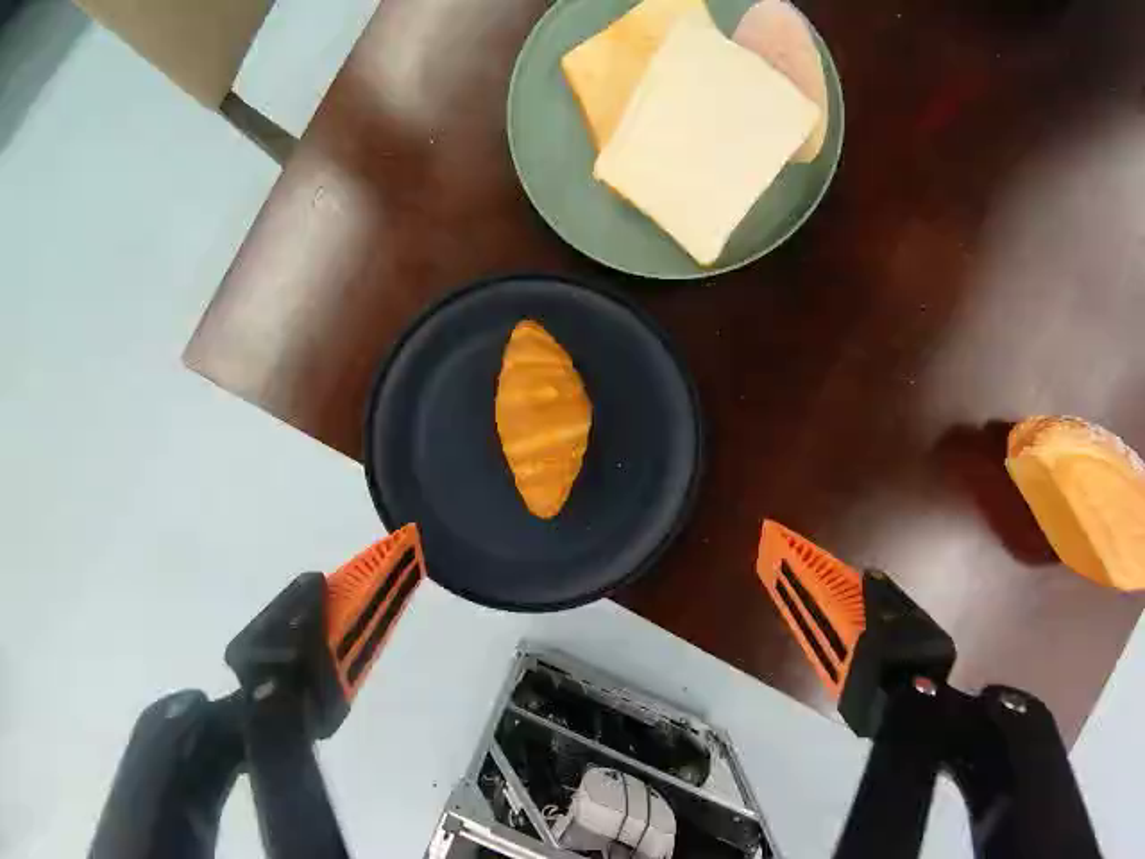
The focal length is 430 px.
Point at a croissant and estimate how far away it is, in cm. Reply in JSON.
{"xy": [542, 407], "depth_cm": 28.8}
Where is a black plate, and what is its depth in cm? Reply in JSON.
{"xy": [439, 475], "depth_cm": 33.9}
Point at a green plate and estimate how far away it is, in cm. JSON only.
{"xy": [550, 144], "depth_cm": 33.3}
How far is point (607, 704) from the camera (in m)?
1.010
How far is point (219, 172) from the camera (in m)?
1.103
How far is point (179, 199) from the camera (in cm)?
110.7
